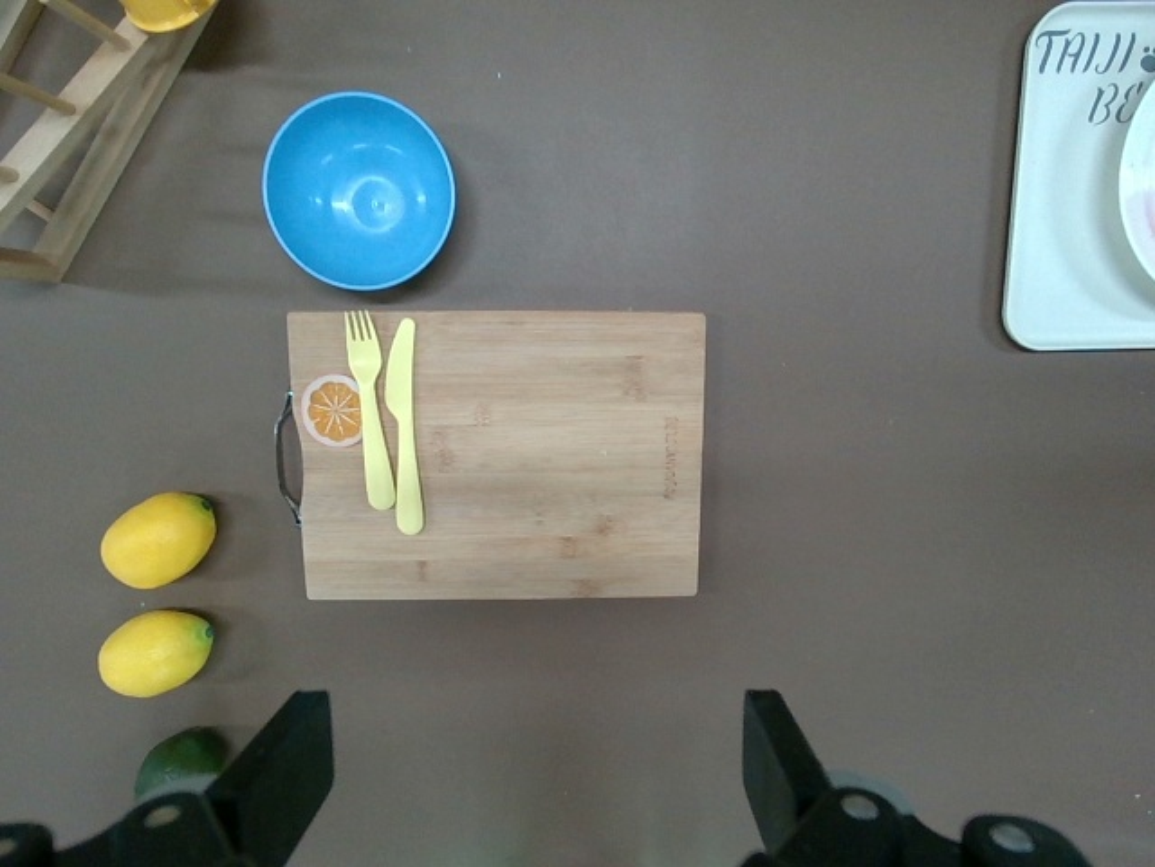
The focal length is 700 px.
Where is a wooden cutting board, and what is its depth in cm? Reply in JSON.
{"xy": [560, 419], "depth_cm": 56.2}
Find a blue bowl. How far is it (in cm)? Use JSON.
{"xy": [358, 176], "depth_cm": 52.4}
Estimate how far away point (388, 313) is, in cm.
54.1
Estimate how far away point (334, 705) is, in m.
0.606
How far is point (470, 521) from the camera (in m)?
0.574
